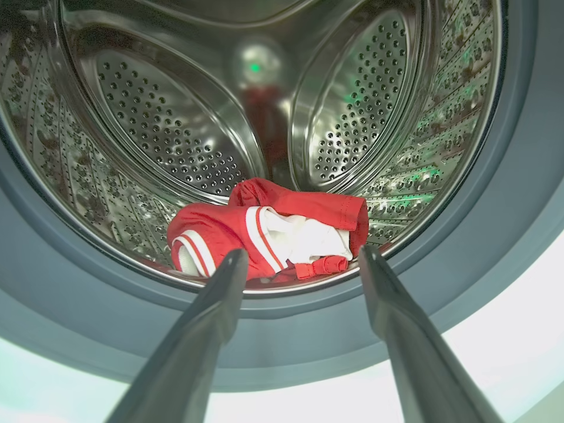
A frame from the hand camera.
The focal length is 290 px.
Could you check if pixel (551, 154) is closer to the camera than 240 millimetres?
yes
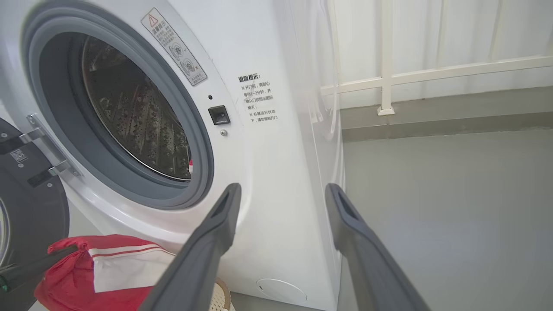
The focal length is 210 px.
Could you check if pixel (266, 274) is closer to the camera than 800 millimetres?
yes
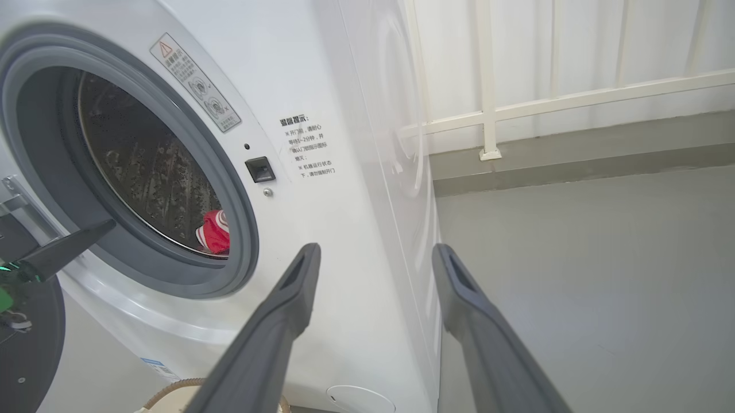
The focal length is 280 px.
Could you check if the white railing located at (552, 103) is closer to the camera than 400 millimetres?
no
